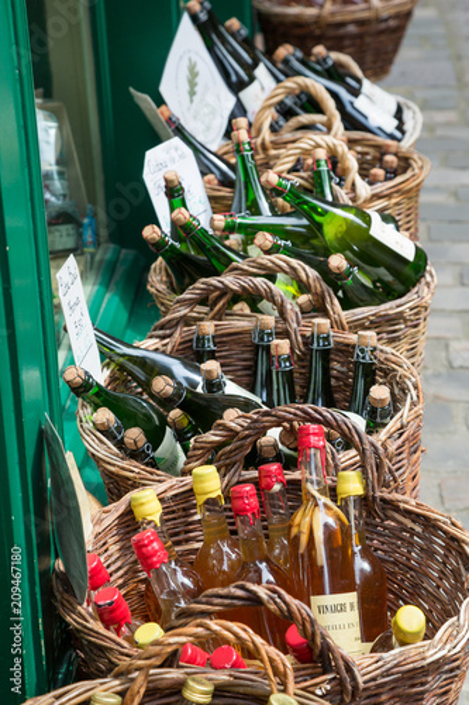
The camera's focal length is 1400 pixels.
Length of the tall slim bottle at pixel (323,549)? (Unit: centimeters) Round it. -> 28 centimeters
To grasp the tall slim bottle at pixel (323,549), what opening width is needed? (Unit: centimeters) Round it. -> 7 centimeters
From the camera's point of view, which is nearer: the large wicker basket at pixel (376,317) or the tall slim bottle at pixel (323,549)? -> the tall slim bottle
